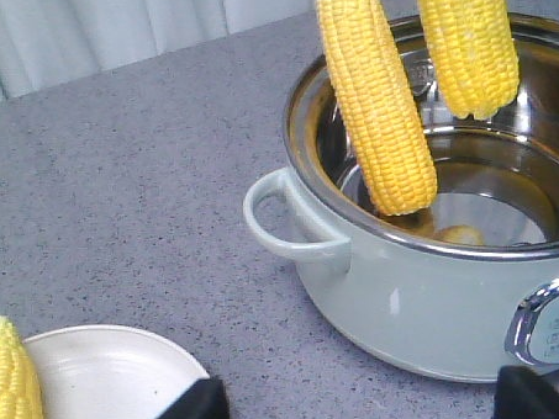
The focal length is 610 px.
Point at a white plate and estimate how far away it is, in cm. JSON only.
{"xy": [109, 377], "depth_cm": 39.2}
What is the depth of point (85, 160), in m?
0.555
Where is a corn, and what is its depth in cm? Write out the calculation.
Pixel: (369, 80)
Endpoints: (340, 108), (409, 86)
Size in pixels = √((409 - 340)² + (108 - 86)²) = 72 px
Real size ≈ 4.4 cm
Depth = focal length × real size / size in pixels = 610 × 4.4 / 72 = 37.3 cm
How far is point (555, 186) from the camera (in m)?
0.436
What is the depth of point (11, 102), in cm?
62.0
